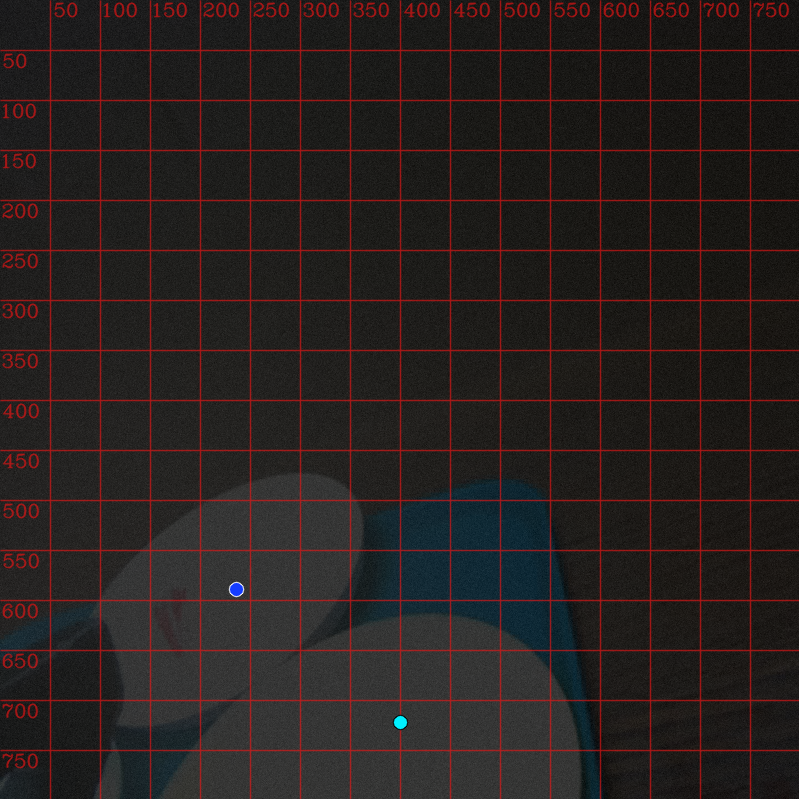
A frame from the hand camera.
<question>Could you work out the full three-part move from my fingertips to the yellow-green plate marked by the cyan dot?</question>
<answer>Left: 1.1 inches, down: 7.8 inches and forward: 6.4 inches</answer>
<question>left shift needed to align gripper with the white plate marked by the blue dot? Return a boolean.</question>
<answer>True</answer>
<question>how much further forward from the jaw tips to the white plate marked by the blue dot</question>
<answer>11.6 inches</answer>
